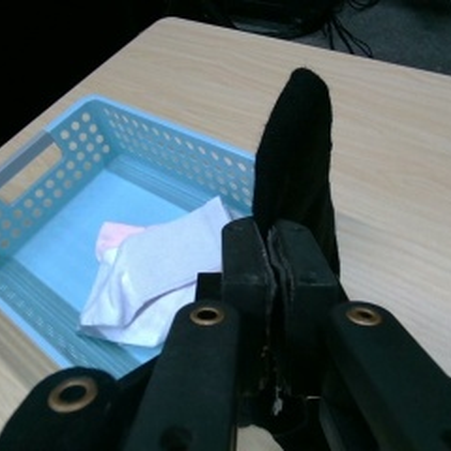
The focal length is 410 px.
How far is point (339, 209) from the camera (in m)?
0.389
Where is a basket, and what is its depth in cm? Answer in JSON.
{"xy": [115, 166], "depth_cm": 47.7}
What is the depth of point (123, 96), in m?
0.563
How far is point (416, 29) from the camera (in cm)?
152.4
